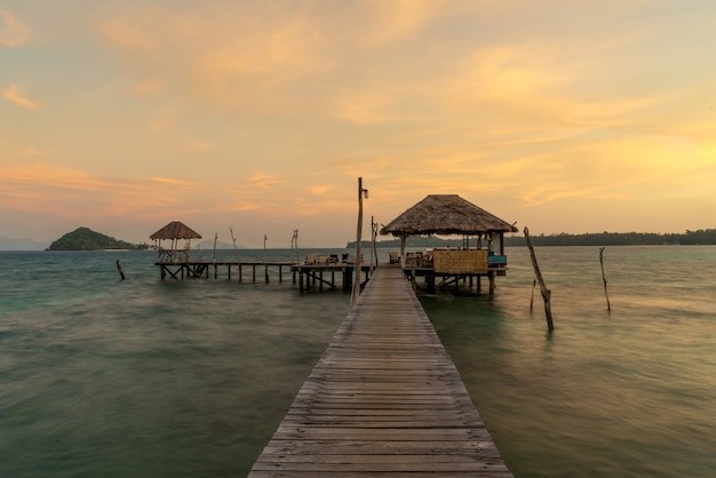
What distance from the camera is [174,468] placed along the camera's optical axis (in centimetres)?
689

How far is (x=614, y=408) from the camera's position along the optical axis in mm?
9031

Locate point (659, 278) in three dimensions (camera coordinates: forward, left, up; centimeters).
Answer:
(4631, -3267, -428)

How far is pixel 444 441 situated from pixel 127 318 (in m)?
22.8

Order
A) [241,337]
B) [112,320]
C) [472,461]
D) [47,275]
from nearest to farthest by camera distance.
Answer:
[472,461]
[241,337]
[112,320]
[47,275]

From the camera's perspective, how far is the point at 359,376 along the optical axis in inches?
237

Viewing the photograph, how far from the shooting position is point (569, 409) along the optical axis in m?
8.91

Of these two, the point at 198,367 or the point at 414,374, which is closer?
the point at 414,374

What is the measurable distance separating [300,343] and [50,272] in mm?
65650

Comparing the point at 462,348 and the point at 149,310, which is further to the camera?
the point at 149,310

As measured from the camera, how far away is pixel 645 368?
1231 centimetres

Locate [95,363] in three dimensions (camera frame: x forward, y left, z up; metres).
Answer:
(13.76, 8.45, -4.00)

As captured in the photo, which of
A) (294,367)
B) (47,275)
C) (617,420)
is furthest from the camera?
(47,275)

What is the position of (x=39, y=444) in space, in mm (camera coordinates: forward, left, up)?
(7980, 5949, -3834)

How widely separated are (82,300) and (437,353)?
1264 inches

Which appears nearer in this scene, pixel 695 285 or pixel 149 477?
pixel 149 477

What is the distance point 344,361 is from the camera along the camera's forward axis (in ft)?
22.2

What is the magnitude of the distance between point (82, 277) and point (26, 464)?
181 ft

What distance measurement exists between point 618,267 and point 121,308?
70.2 metres

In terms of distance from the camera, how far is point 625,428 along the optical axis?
8.04 meters

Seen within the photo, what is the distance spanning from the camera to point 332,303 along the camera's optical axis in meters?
26.0

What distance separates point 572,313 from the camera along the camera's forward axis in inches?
868

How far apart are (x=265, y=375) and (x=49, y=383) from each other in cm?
594
